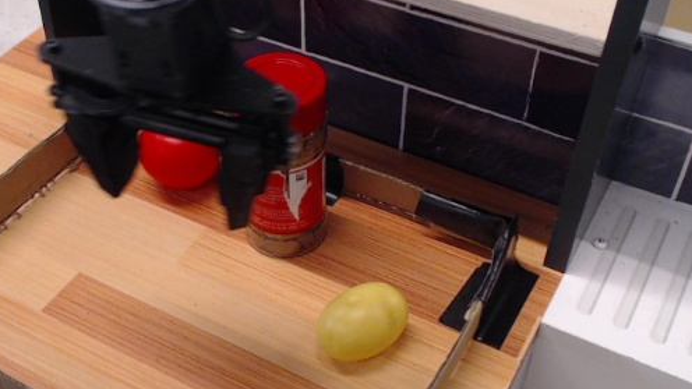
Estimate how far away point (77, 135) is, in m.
0.34
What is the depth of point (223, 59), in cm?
31.8
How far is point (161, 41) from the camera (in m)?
0.28
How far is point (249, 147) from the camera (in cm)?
31.1
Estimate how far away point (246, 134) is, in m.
0.31
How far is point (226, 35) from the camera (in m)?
0.33
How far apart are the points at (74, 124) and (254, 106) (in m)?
0.08
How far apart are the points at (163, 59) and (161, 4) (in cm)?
2.7
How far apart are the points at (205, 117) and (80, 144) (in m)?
0.05
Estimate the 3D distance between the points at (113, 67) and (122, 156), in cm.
6.5
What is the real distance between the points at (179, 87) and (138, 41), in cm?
2.2
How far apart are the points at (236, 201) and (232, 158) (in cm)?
2.6
